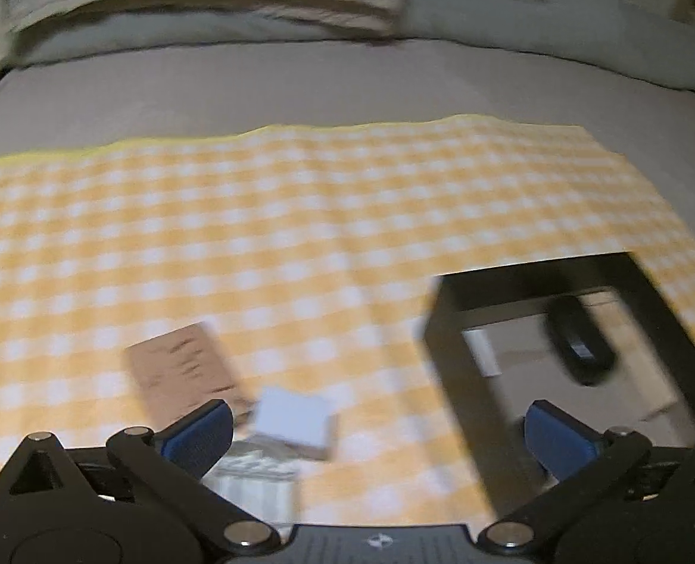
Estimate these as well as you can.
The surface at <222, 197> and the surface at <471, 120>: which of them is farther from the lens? surface at <471, 120>
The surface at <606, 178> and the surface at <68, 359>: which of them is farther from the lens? surface at <606, 178>
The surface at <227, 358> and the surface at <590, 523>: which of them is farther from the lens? surface at <227, 358>
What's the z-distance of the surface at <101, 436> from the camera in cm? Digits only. 24.3
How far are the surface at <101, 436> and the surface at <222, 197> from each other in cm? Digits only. 25.8
